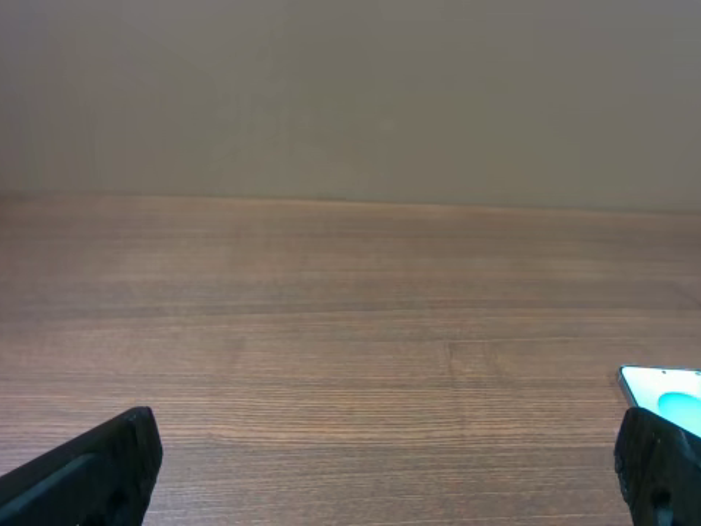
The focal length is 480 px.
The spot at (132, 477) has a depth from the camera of 8.9 centimetres.
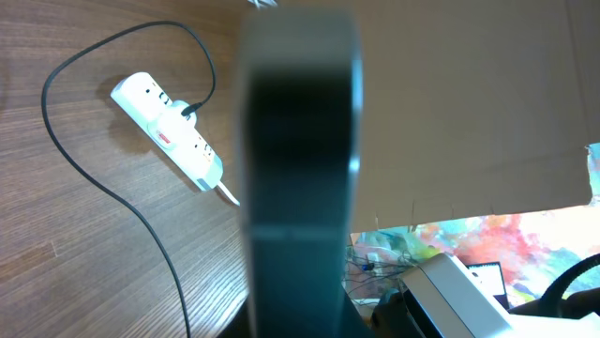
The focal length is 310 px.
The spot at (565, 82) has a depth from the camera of 68.7 centimetres.
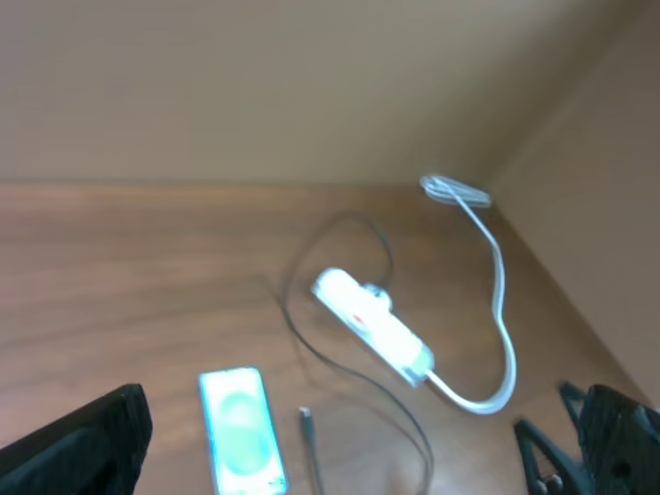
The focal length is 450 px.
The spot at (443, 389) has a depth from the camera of 64.9 centimetres.
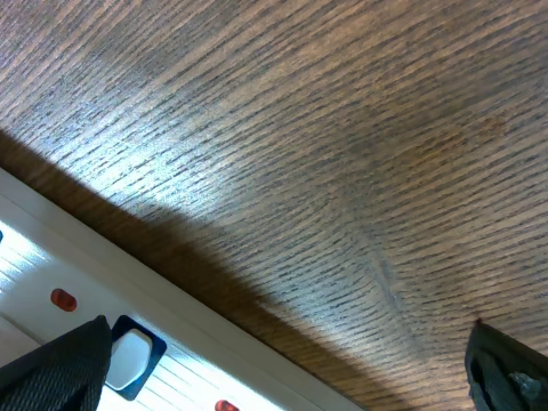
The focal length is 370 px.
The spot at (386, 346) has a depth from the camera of 10.2 centimetres.
